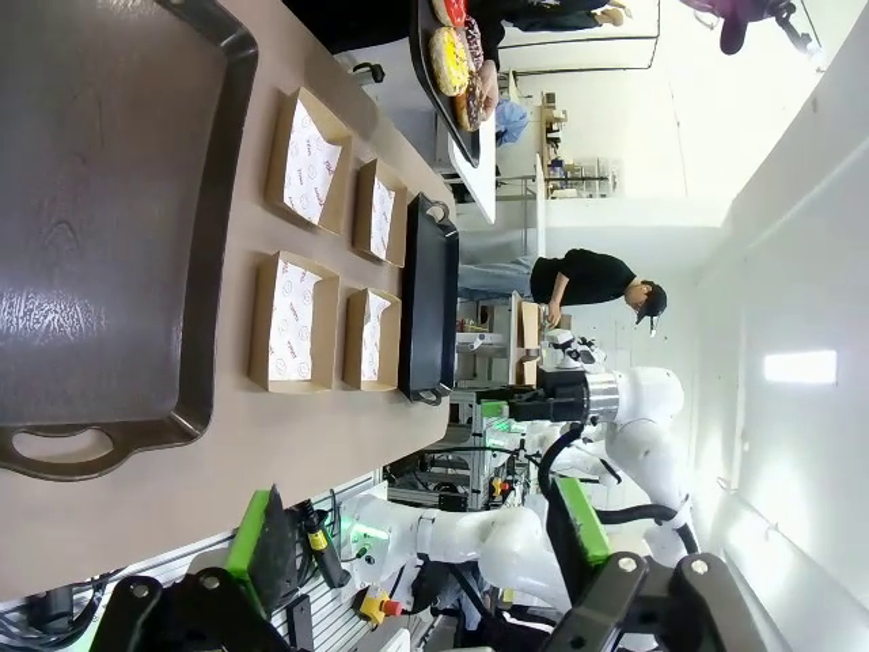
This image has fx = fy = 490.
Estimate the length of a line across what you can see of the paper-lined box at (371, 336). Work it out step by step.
Real size ≈ 15.2 cm
Edge pixels: (369, 390), (374, 290)
Apparent size = √((374 − 369)² + (390 − 290)²) = 100 px
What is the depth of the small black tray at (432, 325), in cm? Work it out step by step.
Real size ≈ 41.0 cm
Edge pixels: (425, 402), (432, 201)
Apparent size = √((432 − 425)² + (402 − 201)²) = 201 px
Distance from the camera = focal length × real size / apparent size = 490 × 41.0 / 201 = 100.0 cm
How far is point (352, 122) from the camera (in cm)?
66.5
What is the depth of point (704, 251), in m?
4.029
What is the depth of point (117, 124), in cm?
29.5
